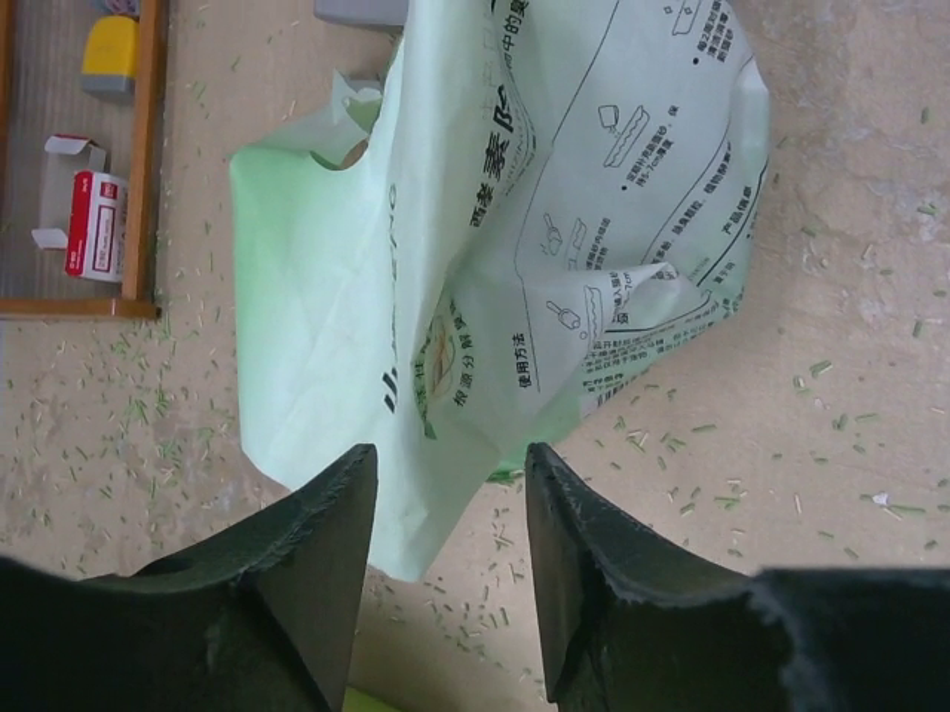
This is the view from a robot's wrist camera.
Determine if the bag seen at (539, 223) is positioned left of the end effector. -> No
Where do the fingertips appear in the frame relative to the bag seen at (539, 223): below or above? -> Below
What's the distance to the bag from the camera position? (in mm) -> About 197 millimetres
